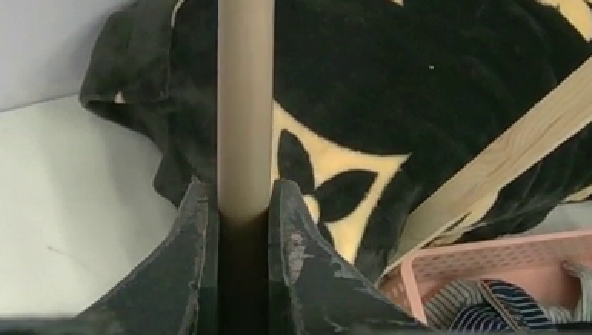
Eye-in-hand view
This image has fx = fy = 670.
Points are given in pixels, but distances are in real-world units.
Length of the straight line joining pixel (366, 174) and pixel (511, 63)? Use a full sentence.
From pixel (366, 174) to pixel (511, 63) it is 17.0 centimeters.

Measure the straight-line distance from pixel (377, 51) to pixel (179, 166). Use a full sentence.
The distance separating pixel (377, 51) and pixel (179, 166) is roughly 18.3 centimeters.

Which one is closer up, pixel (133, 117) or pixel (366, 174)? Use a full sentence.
Between pixel (133, 117) and pixel (366, 174), the one that comes first in depth is pixel (366, 174).

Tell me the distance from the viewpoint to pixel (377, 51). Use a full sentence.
Seen from the camera, pixel (377, 51) lies at a depth of 50.7 centimeters.

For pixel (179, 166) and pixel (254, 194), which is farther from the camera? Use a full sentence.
Of pixel (179, 166) and pixel (254, 194), the more remote from the camera is pixel (179, 166).

